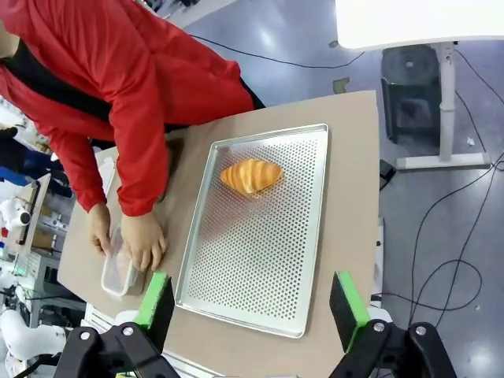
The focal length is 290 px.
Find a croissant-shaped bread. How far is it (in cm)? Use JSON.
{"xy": [250, 175], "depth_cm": 56.3}
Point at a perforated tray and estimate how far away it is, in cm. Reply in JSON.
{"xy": [247, 269], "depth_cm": 53.6}
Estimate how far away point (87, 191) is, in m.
0.697
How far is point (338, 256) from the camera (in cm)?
45.6
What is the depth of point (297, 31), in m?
2.120
